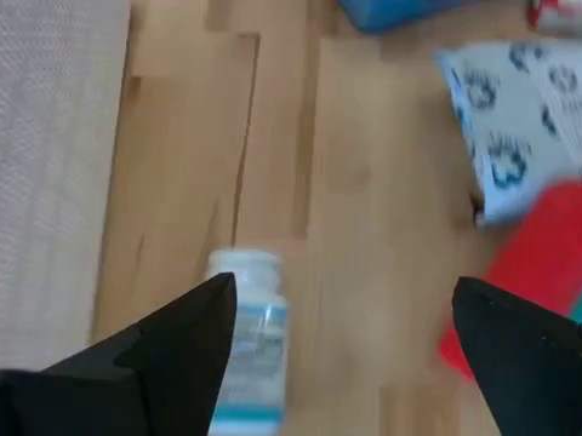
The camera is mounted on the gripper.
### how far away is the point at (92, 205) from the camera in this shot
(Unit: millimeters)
240 mm from the camera.

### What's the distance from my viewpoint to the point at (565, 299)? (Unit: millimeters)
Around 177 mm.

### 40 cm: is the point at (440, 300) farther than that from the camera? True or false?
false

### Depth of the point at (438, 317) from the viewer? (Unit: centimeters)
It's 22.5 cm away.

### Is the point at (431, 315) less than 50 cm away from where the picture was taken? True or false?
true

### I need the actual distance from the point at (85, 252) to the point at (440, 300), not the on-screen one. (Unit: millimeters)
That's roughly 210 mm.

